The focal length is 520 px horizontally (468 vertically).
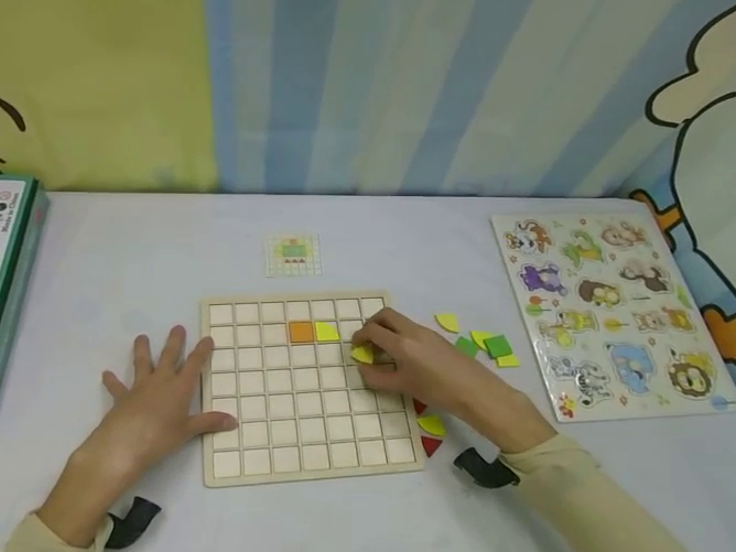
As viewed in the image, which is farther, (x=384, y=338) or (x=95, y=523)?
(x=384, y=338)

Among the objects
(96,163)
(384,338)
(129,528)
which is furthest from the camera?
(96,163)

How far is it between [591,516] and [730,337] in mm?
406

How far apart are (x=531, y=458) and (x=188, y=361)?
1.045 feet

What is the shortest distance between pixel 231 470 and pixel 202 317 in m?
0.18

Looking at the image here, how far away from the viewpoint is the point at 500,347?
625 mm

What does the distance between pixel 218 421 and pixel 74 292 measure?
0.23 meters

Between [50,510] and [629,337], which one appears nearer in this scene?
[50,510]

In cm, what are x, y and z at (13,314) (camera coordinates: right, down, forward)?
(-37.0, 4.4, 49.1)

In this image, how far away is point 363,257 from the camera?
64.7 cm

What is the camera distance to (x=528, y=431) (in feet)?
1.53

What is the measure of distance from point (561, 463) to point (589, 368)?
0.732 feet

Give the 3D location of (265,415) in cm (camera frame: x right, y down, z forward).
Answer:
(-10.6, 16.0, 51.9)

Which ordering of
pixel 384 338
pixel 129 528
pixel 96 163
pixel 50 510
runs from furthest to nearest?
pixel 96 163
pixel 384 338
pixel 129 528
pixel 50 510

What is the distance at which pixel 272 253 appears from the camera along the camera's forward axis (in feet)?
2.04

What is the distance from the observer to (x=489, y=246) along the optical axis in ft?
2.30

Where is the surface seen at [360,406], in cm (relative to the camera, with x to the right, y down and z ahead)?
(-0.9, 15.4, 54.9)

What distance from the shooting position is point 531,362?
0.62 m

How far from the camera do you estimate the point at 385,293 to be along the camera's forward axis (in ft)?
2.04

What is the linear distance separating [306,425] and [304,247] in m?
0.24

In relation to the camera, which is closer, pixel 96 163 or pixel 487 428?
pixel 487 428

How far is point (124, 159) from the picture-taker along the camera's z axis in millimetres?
579

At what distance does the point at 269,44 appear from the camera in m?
0.49
